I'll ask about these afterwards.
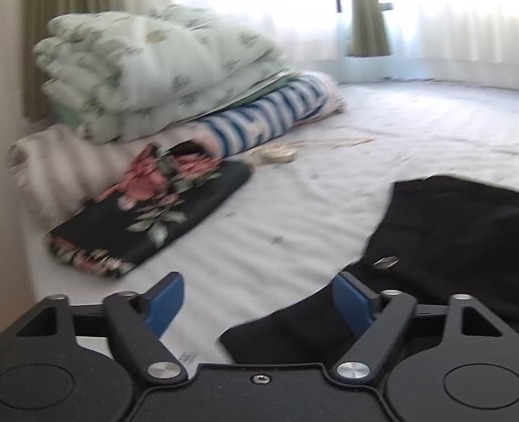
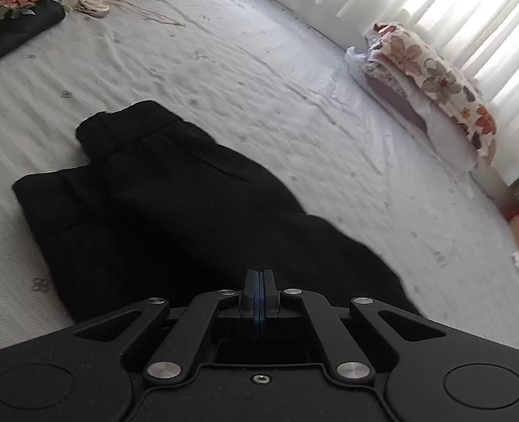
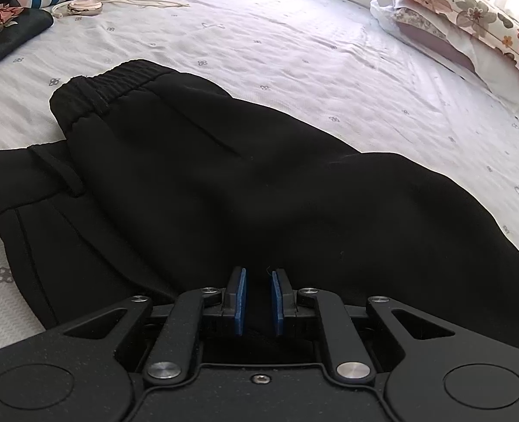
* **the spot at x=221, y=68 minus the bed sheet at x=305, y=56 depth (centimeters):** -11.1
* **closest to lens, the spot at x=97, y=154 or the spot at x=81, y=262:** spot at x=81, y=262
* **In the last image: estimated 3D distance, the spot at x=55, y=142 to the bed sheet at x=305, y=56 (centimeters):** 39.4
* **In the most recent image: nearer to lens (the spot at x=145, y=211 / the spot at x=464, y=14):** spot at x=145, y=211
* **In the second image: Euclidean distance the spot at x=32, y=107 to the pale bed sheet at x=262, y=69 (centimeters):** 48.6
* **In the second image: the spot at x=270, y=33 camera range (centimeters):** 89.5
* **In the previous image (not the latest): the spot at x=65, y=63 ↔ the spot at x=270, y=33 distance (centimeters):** 74.9
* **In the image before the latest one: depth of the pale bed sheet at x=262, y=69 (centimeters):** 62.5
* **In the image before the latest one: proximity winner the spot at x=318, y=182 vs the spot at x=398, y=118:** spot at x=318, y=182
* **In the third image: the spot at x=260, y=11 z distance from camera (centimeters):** 61.7
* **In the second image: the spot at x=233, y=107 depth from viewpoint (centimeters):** 45.3
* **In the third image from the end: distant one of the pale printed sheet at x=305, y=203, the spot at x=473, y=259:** pale printed sheet at x=305, y=203
